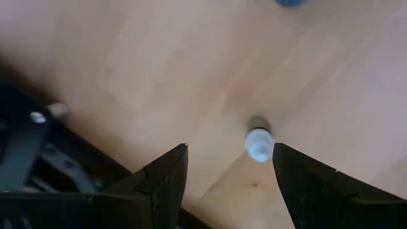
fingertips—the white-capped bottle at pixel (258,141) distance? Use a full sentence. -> From the fingertips, the distance to the white-capped bottle at pixel (258,141) comes to 3.5 cm.
